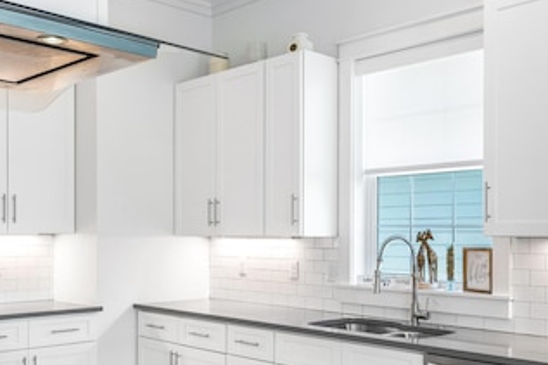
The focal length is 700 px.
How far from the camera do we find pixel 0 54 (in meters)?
1.83

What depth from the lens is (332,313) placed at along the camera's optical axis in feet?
13.4

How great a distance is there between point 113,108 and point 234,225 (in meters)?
1.08

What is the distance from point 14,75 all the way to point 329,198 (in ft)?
7.73

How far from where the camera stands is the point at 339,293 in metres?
4.09

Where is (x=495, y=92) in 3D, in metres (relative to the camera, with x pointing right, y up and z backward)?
(0.93, 0.38, -3.03)

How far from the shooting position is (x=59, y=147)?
4505mm

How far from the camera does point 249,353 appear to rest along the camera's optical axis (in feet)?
12.2

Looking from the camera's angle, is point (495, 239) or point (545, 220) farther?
point (495, 239)

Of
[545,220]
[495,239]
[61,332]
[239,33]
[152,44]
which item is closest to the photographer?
[152,44]

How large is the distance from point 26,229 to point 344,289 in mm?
1983

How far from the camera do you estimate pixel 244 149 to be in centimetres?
429

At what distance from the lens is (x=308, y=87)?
4.04 meters

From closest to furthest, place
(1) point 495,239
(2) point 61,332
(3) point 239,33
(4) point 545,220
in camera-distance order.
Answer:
1. (4) point 545,220
2. (1) point 495,239
3. (2) point 61,332
4. (3) point 239,33

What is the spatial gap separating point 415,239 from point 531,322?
815 mm

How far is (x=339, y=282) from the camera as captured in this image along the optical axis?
4.09m

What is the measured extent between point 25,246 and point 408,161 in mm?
2550

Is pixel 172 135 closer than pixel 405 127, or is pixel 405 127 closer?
pixel 405 127

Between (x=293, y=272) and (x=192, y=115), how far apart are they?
1239 mm

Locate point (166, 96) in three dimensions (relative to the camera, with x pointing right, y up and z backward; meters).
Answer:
(-0.72, 0.58, -4.80)

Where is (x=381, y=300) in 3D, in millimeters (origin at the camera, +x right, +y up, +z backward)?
(588, -647, -3831)

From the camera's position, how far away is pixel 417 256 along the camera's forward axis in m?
3.67
